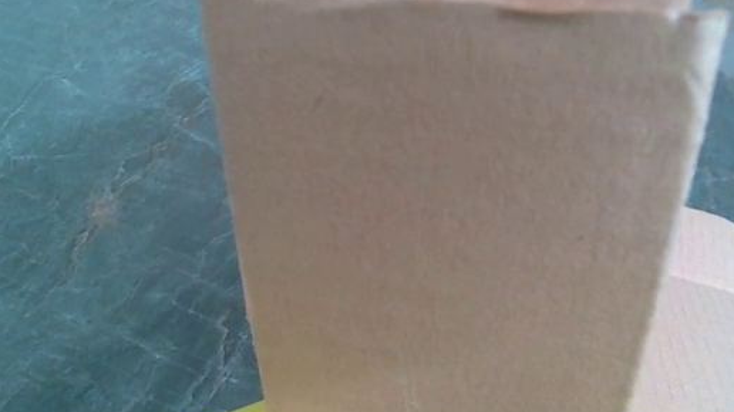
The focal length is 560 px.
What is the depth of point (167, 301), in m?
0.221
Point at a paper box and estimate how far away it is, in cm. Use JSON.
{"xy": [463, 110], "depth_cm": 4.5}
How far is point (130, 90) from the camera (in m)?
0.283
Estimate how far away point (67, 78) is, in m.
0.273
